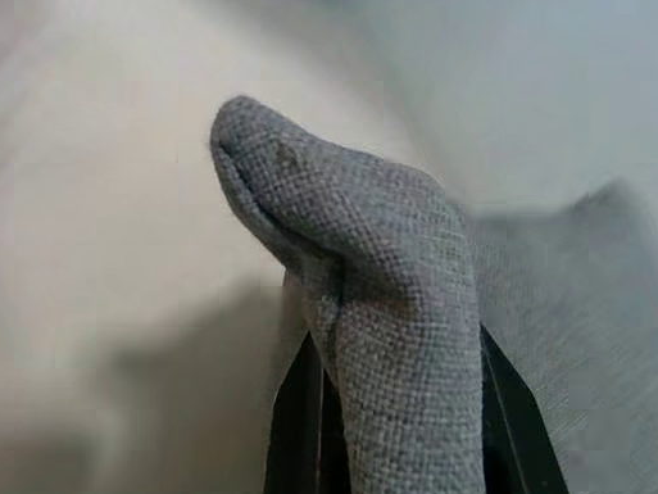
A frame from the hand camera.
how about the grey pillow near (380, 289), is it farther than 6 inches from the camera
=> nope
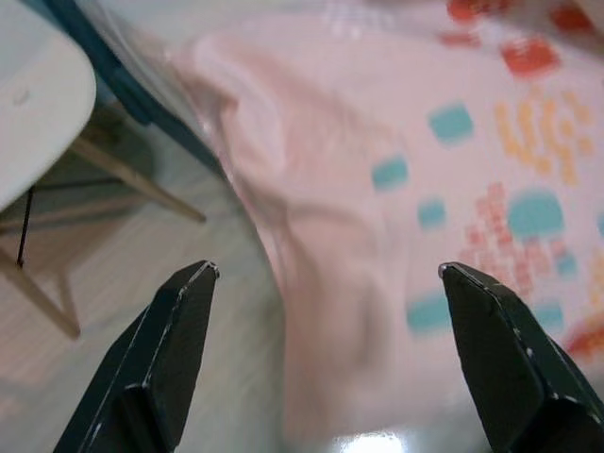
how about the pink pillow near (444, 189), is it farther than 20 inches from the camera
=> nope
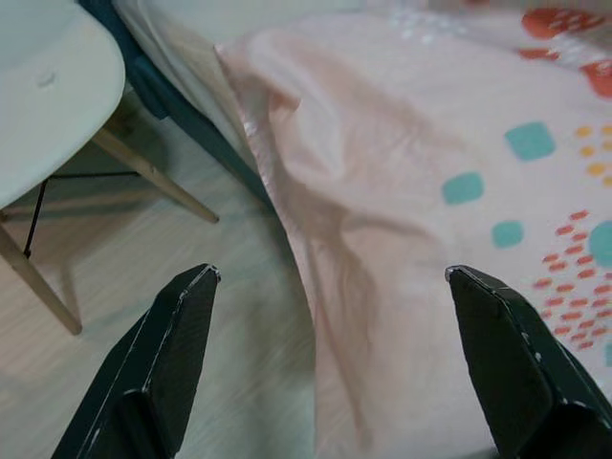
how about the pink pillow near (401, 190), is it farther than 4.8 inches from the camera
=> yep
